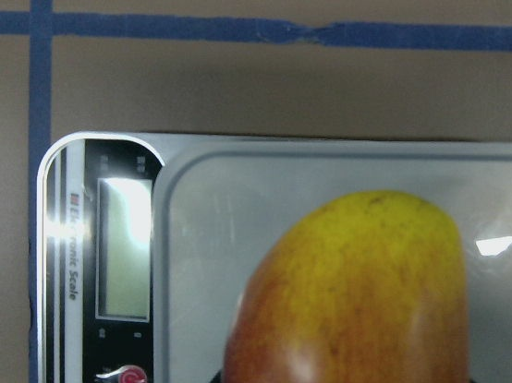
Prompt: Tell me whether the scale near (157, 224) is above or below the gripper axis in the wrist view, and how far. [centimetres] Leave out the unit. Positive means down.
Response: -5.3

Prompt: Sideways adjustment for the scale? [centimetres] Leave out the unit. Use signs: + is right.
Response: -6.0

